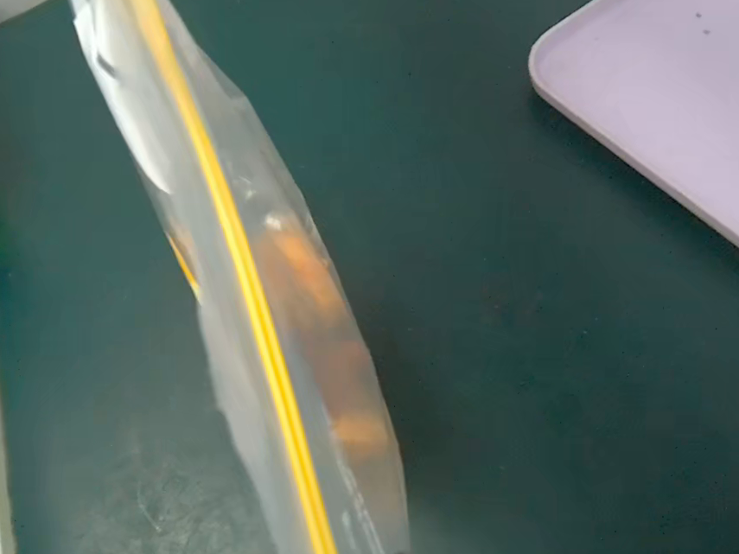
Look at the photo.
is the camera less than 0.3 m away from the surface at (415, 89)
(Y/N)
N
Depth reading at the surface at (287, 10) (m)?
0.47
Distance between the surface at (620, 176) and the surface at (415, 89) please
I need it in m.
0.14
What distance is the surface at (464, 404) from the camera at (m)?
0.27
I'd like the distance from the camera to the surface at (373, 81). I need it in m.
0.40
